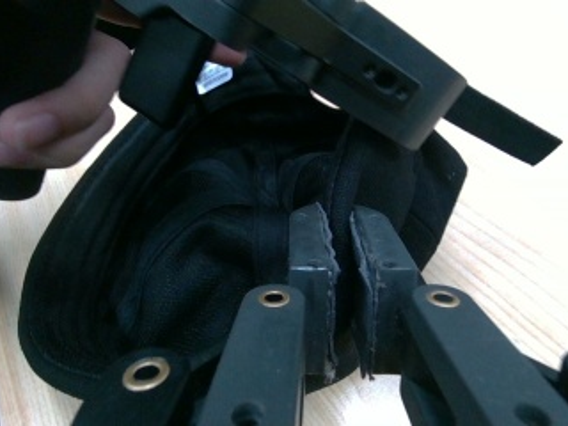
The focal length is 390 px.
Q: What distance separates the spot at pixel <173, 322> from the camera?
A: 0.124 m.
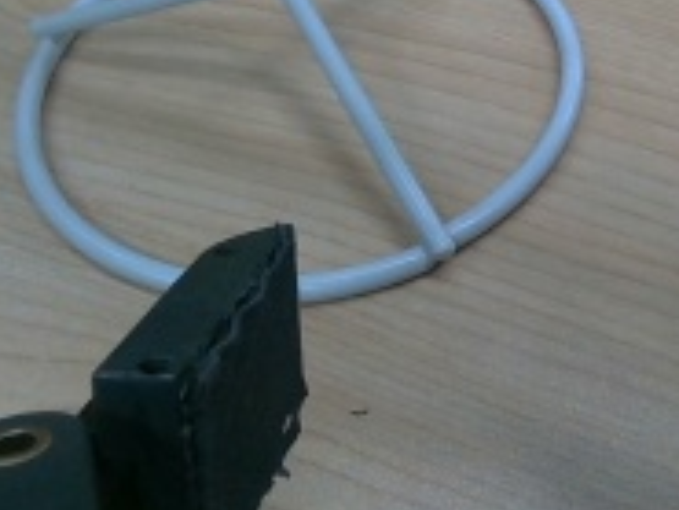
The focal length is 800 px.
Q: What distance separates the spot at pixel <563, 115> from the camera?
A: 0.176 m.
